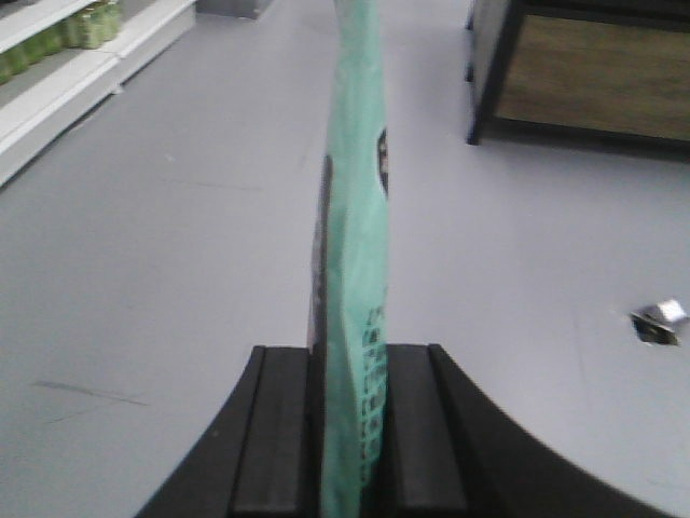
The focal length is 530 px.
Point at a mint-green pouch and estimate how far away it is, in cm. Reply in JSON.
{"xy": [350, 250], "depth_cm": 10.4}
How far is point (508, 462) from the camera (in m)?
0.085
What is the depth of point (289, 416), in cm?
10.4
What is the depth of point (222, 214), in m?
1.694
